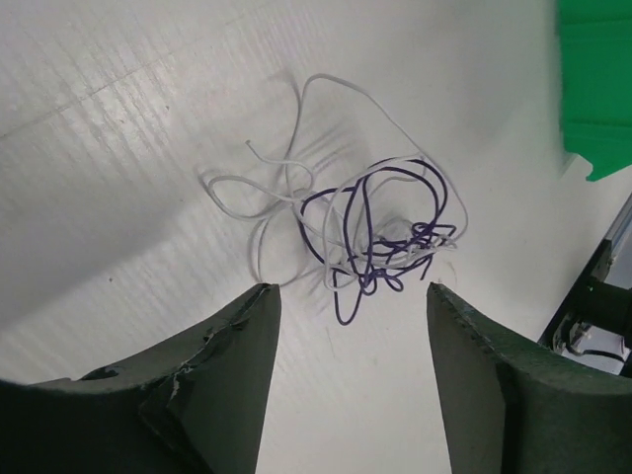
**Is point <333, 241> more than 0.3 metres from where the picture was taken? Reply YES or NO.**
NO.

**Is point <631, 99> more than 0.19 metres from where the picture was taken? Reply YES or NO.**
YES.

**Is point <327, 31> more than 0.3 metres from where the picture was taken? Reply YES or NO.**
NO.

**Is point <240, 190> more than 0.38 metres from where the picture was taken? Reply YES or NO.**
NO.

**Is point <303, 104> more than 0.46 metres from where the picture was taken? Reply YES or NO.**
NO.

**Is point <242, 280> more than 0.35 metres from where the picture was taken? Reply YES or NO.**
NO.

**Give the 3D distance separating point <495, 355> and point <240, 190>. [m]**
Approx. 0.138 metres.

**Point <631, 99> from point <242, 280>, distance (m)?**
Approx. 0.346 metres.

